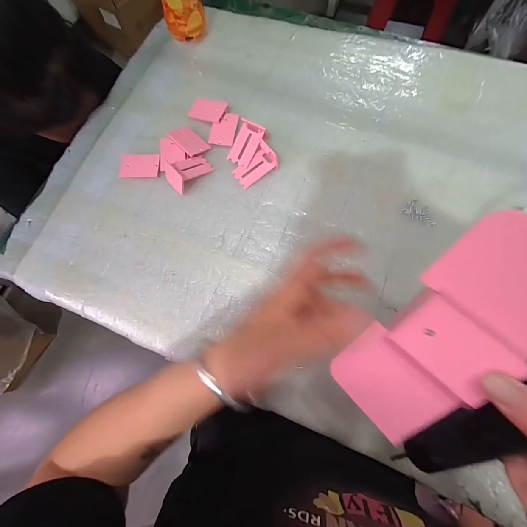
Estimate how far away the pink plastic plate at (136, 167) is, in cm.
36.2
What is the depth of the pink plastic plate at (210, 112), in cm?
37.6
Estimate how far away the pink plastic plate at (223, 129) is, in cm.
37.3
